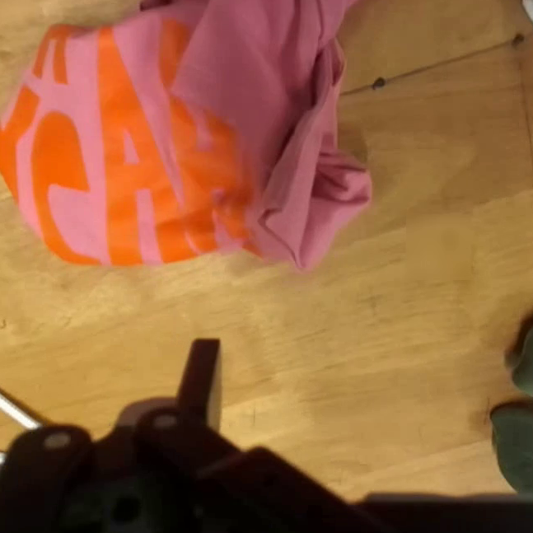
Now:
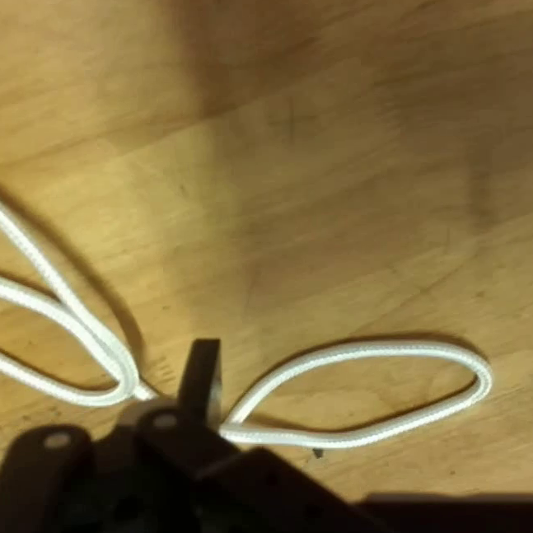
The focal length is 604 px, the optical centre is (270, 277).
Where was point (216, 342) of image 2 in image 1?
on the gripper
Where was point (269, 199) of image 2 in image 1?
hidden
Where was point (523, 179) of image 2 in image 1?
[384, 447]
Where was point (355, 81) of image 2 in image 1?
[289, 397]
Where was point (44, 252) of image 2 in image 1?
hidden
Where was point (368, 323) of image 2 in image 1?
hidden
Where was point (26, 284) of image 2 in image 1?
hidden
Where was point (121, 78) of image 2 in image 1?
[159, 390]
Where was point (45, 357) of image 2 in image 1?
hidden
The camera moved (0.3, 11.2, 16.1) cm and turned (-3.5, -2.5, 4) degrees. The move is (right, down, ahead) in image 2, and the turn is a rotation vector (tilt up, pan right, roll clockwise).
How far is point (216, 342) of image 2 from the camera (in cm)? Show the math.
Same point in image 1: it moves with the camera, so can't triangulate
Depth ≈ 15.0 cm
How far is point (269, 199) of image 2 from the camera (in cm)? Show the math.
Same point in image 1: hidden, so can't triangulate
Depth ≈ 21.5 cm
